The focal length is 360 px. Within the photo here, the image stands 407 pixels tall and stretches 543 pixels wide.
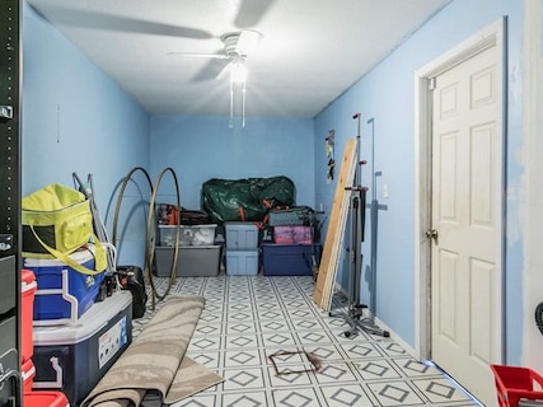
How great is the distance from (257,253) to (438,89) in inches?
141

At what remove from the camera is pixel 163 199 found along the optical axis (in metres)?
6.02

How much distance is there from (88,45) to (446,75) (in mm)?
2761

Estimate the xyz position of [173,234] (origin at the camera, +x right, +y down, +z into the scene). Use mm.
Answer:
(-1437, 456, 5371)

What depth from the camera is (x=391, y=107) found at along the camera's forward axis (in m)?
3.11

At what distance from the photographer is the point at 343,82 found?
4.00 m

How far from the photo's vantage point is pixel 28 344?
61.3 inches

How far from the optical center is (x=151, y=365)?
7.82 ft

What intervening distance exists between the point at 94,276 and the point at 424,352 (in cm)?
238

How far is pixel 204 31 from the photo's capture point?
269 centimetres

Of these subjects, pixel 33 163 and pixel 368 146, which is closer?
pixel 33 163

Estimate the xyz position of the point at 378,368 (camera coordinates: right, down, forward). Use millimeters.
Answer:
(757, 1163, 2561)

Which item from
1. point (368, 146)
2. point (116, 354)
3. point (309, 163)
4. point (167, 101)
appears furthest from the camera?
point (309, 163)

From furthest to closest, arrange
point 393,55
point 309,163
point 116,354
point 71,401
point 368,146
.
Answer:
point 309,163
point 368,146
point 393,55
point 116,354
point 71,401

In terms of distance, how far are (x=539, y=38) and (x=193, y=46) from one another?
7.82 feet

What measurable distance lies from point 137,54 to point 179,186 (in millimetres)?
3142

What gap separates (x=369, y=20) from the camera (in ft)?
8.21

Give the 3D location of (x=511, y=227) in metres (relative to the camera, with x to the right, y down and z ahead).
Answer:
(1.19, 0.12, 1.77)

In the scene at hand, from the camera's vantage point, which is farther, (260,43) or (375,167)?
(375,167)

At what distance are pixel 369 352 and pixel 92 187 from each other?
8.94 ft

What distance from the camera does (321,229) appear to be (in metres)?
5.56

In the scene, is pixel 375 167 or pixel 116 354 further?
pixel 375 167

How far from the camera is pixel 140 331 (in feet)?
10.5
